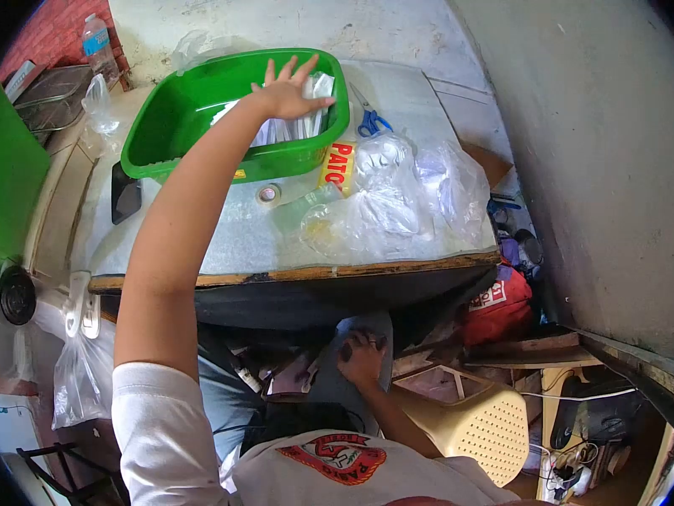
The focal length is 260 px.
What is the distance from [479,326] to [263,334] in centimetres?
96.0

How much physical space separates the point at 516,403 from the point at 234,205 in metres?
0.793

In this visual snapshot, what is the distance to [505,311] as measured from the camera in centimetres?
99.0

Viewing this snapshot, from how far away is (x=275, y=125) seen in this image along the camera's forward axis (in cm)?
37.6

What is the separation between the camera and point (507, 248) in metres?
1.035

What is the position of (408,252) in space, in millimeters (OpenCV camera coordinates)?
(117, -1, 412)

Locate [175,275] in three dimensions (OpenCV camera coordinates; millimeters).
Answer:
(-122, 16, 167)

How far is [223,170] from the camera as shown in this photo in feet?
0.704

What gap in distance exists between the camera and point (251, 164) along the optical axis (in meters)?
0.396

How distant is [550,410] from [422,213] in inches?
31.52

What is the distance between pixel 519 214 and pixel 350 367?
4.709ft

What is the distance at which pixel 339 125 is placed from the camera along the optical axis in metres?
0.331

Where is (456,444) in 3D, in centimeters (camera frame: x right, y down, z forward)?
(26.9, 43.6, 42.3)

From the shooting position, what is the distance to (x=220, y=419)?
41.8cm

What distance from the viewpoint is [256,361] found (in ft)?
3.092

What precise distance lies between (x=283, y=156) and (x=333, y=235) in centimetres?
15.4

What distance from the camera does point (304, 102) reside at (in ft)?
1.029

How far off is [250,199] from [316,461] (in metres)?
0.400
